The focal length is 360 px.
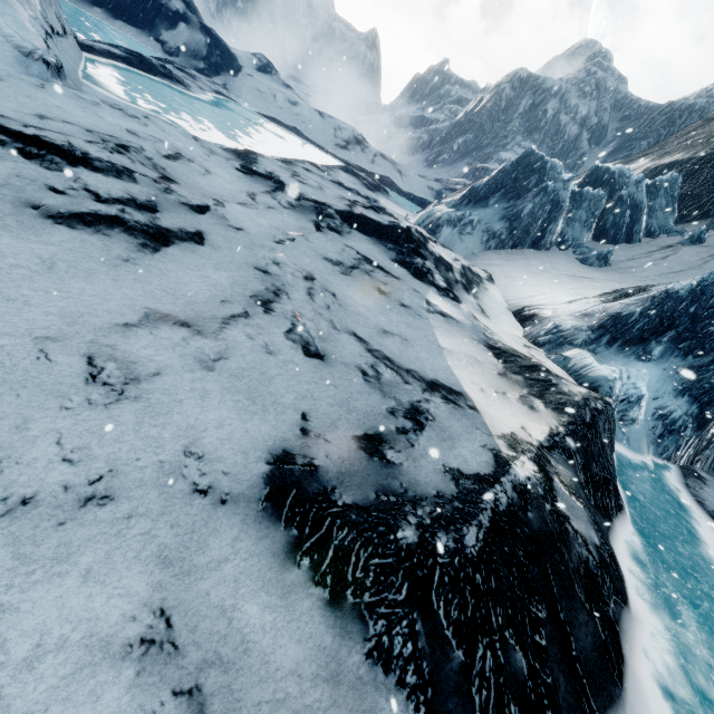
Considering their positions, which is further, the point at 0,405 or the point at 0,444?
the point at 0,405

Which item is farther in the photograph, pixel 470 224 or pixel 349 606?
pixel 470 224

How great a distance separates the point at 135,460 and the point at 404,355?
571cm

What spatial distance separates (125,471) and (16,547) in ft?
2.96

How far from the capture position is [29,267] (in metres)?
4.96

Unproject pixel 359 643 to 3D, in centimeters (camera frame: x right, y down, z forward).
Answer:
(3, 267, 333)

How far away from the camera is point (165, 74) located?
23.6 m

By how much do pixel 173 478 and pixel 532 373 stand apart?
29.8ft

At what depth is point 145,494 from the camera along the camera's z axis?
347 cm

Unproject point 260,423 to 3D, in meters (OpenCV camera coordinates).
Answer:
(-1.27, 0.87, 4.70)

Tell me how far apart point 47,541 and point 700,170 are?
4207 centimetres

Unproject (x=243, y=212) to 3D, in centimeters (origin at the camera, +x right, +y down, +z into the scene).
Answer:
(-322, -410, 1014)

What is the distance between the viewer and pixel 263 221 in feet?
34.1

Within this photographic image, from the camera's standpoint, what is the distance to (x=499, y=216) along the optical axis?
23203 millimetres

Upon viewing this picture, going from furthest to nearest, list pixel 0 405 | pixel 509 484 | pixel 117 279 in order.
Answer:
pixel 117 279 > pixel 509 484 > pixel 0 405

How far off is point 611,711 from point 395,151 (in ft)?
245

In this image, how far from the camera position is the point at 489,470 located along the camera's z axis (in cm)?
541

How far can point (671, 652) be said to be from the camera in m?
5.77

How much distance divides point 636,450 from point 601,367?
2759mm

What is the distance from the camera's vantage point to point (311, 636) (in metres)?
3.28

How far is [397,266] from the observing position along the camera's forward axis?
1270 cm

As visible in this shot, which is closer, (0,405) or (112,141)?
(0,405)

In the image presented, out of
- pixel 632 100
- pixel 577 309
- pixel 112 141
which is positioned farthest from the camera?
pixel 632 100
